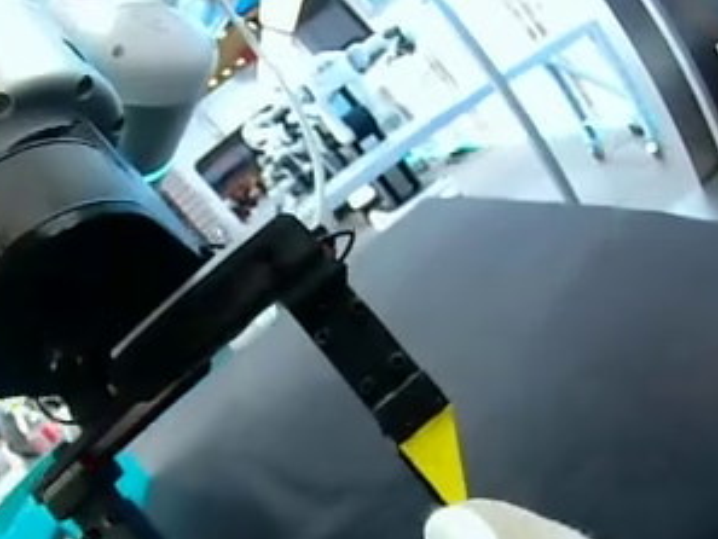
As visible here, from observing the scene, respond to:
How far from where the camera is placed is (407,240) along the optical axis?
0.83 m

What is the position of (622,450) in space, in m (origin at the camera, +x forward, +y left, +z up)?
(0.230, -0.140, -0.085)

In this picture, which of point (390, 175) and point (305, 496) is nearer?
point (305, 496)

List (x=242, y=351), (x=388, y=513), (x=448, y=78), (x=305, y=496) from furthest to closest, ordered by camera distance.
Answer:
(x=448, y=78) > (x=242, y=351) > (x=305, y=496) > (x=388, y=513)

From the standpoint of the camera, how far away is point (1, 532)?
60.4 cm

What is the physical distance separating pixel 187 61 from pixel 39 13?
0.332ft

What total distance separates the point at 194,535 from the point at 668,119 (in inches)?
81.03

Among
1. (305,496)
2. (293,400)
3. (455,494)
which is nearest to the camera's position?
(455,494)

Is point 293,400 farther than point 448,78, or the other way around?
point 448,78

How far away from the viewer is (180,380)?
15.4cm

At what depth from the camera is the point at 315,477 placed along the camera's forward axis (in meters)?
0.39

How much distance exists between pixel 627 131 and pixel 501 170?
3.138ft

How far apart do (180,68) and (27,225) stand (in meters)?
0.21

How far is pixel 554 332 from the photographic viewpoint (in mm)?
362

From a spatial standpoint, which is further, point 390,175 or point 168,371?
point 390,175

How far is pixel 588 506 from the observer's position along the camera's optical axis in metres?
0.21

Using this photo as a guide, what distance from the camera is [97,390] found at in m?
0.15

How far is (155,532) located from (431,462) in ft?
0.33

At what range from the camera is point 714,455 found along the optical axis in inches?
7.39

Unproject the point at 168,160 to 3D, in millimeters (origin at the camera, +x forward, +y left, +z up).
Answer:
(312, 120, 75)

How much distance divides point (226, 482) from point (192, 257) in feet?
1.38

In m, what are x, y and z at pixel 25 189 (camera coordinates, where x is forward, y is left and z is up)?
(0.088, 0.066, 0.020)

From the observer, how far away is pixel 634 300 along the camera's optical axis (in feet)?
1.07
